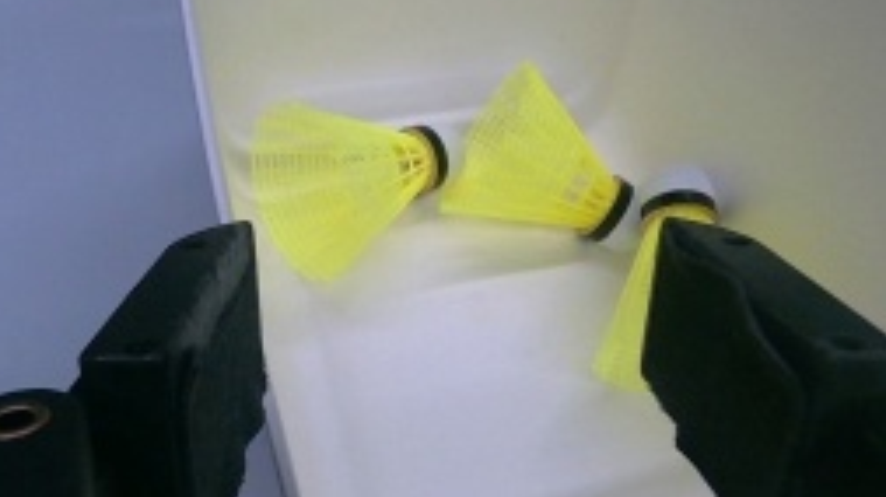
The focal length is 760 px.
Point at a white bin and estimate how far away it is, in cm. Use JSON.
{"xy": [744, 29], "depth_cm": 25.2}
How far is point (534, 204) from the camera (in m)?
0.296
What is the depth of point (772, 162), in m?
0.250
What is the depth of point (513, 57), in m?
0.334
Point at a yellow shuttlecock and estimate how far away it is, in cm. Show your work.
Position in the image: (344, 169)
Edges: (276, 105), (388, 226)
Apparent size = √((388 − 276)² + (226 − 105)²) = 165 px
Physical size ≈ 6.0 cm
Distance = focal length × physical size / apparent size = 760 × 6.0 / 165 = 27.6 cm
